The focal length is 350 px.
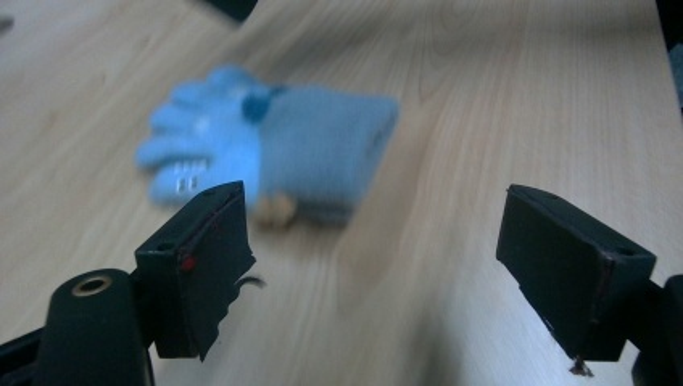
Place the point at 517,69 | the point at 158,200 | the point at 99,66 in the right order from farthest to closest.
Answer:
the point at 99,66, the point at 517,69, the point at 158,200

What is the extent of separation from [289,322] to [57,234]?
0.125 m

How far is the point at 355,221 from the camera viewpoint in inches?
6.17

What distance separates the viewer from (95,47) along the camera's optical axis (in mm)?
273

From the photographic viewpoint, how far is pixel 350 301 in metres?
0.135

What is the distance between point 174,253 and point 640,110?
0.752ft

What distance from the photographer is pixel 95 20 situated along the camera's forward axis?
0.987 feet

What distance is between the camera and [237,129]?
179 mm

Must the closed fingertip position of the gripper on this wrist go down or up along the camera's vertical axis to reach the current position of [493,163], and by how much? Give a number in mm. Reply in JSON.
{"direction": "up", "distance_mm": 22}

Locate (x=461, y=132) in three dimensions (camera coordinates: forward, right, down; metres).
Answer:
(0.184, 0.063, -0.032)

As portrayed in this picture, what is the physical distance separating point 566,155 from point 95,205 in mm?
235

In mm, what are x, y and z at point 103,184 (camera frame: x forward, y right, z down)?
(184, -126, -5)

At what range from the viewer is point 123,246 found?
0.159 meters

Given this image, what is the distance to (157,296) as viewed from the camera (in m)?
0.067

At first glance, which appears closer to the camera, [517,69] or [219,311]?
[219,311]

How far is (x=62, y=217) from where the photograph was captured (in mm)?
172

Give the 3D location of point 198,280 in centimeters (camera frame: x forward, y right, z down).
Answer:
(7.2, -2.9, 1.8)

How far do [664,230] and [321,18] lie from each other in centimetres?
24.4

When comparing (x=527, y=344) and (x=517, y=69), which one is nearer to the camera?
(x=527, y=344)

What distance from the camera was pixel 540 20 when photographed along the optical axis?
0.789 feet

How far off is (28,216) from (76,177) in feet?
0.092

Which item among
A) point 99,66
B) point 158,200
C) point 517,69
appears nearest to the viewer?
point 158,200

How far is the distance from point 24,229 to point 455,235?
205mm

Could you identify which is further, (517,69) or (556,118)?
(517,69)

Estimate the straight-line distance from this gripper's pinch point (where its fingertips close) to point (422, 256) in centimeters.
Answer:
4.3

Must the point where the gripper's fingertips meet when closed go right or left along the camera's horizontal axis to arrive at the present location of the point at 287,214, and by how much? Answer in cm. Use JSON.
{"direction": "left", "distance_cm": 3.4}

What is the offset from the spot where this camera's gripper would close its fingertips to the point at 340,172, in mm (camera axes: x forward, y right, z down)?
(35, -10, -16)
